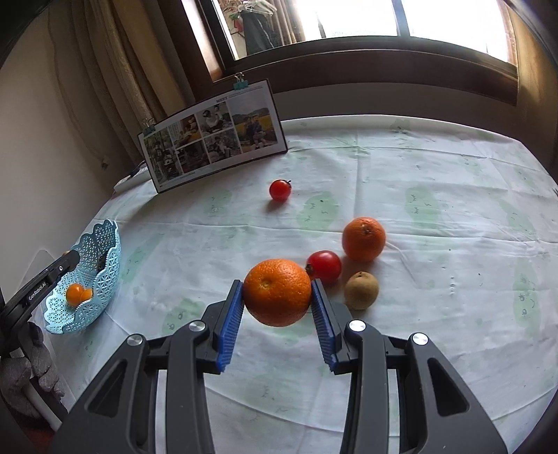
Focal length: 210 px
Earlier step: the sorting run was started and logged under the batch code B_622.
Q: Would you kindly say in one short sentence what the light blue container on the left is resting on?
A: The light blue container is resting on the cloth-covered table.
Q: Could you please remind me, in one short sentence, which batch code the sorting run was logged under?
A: The sorting run was logged under batch code B_622.
Q: From the camera, how far is the red tomato at <324, 266>?
A: Maybe 16.3 cm.
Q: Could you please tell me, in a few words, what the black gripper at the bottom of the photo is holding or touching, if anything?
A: A round orange fruit
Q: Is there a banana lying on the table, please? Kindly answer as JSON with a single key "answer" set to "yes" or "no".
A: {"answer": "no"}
Q: For a two-finger grasp, how wide is the smaller tomato at <280, 189>?
A: About 2.7 cm across.
